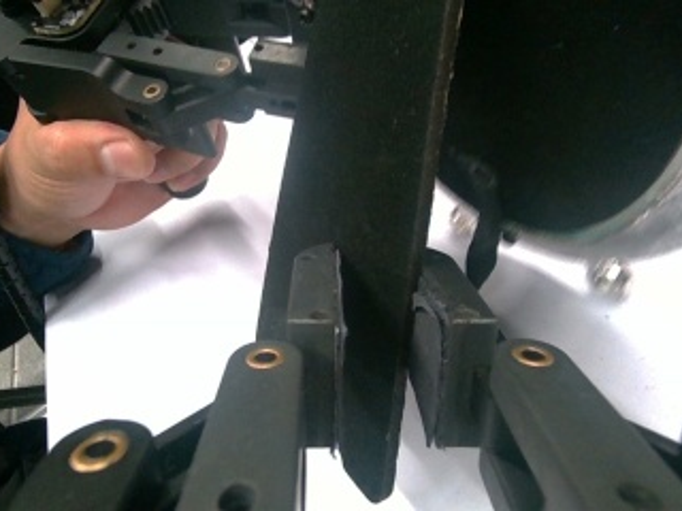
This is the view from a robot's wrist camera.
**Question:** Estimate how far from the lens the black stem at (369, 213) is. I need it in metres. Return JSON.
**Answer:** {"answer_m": 0.088}

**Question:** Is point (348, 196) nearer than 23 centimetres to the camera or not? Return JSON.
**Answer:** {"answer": true}

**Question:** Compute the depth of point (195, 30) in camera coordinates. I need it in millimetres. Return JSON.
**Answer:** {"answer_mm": 175}

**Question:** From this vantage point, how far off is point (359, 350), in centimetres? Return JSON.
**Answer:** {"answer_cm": 9.0}

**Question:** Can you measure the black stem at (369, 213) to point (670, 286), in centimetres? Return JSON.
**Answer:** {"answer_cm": 11.0}

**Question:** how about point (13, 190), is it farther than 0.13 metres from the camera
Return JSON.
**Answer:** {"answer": true}

